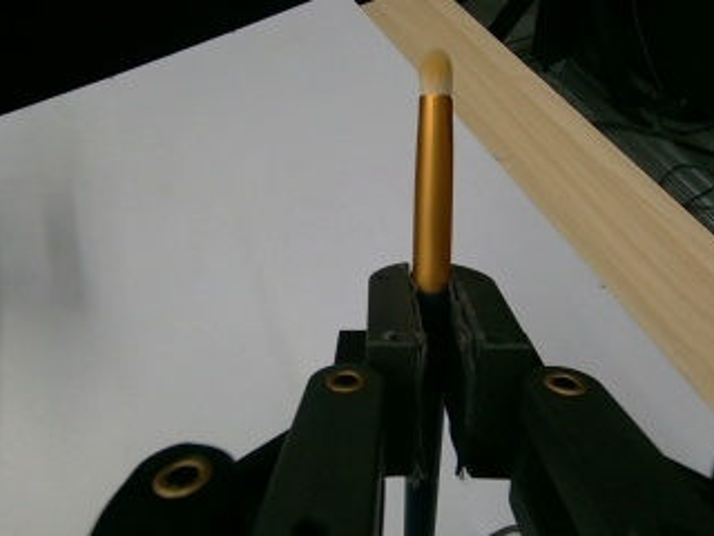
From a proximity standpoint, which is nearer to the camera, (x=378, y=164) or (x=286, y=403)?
(x=286, y=403)

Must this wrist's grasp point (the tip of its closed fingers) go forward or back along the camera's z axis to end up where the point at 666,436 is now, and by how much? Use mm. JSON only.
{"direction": "forward", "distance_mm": 126}

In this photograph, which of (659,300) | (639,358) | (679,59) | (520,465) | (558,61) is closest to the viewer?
(520,465)

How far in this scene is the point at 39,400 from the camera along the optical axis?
11.87 inches

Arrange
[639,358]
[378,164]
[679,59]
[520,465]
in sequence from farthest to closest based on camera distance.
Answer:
1. [679,59]
2. [378,164]
3. [639,358]
4. [520,465]

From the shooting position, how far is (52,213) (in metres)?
0.39

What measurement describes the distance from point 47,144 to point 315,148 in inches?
9.60

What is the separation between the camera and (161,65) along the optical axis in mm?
472

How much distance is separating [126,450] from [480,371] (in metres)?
0.27

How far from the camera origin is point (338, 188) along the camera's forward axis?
0.35 meters

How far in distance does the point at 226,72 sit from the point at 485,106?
238 mm

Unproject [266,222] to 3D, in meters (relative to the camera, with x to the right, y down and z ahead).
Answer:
(-0.064, -0.033, 0.349)

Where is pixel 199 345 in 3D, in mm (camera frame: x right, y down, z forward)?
(-97, 48, 305)

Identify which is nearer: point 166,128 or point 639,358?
point 639,358

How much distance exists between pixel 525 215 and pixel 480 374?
0.27m

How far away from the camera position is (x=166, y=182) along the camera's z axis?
38.7 centimetres

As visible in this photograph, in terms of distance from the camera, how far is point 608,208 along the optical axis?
1.116 ft

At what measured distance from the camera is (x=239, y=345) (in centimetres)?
30.0

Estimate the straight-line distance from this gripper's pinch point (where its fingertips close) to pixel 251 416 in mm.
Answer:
194

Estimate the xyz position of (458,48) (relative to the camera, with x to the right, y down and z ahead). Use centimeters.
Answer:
(9.7, -20.8, 45.3)

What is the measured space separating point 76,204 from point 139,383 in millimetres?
174

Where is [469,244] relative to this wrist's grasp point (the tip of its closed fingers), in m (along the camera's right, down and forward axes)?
(0.060, -0.022, 0.201)

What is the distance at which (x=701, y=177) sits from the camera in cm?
117.8

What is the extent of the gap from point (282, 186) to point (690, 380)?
29.4 centimetres

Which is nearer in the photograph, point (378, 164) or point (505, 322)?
point (505, 322)

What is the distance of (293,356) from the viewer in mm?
290

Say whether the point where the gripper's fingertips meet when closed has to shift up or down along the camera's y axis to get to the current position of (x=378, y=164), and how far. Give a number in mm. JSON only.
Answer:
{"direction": "up", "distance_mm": 84}
